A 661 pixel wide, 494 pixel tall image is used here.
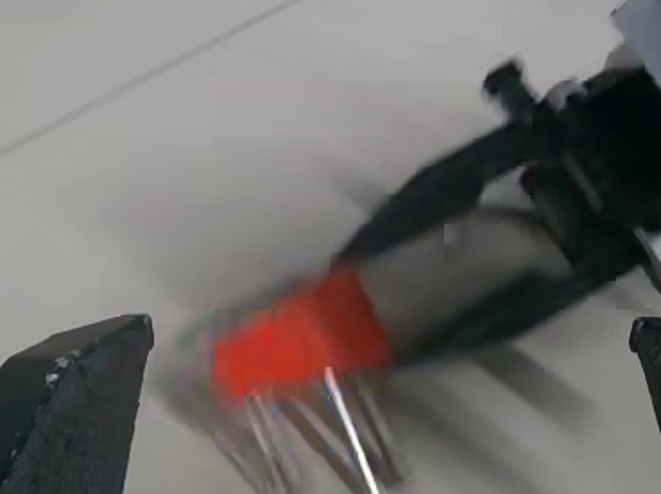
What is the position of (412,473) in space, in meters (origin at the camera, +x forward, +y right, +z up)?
(0.185, 0.022, -0.060)

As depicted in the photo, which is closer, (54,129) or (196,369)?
(196,369)

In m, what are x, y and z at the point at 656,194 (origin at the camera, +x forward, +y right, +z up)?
(0.180, 0.083, 0.013)

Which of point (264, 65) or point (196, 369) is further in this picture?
point (264, 65)

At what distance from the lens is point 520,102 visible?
204mm

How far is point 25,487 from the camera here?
2.46 inches

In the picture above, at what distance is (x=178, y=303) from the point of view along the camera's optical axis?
21.6cm

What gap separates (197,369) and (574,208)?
11.5cm

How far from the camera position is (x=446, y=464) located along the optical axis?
0.619ft

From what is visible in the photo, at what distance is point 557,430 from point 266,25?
235 millimetres

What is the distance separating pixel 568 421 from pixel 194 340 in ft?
0.36

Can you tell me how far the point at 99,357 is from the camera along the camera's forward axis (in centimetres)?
8.2

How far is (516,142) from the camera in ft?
0.65

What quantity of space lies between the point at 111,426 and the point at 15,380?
0.055 ft

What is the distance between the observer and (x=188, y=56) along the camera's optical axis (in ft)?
1.04

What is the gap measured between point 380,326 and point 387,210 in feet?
0.11

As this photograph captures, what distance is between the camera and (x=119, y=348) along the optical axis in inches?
3.53

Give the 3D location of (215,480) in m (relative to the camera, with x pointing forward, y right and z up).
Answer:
(0.177, -0.029, -0.060)

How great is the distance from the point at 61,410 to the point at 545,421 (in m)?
0.16

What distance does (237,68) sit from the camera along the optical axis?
315mm

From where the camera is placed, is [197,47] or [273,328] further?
[197,47]
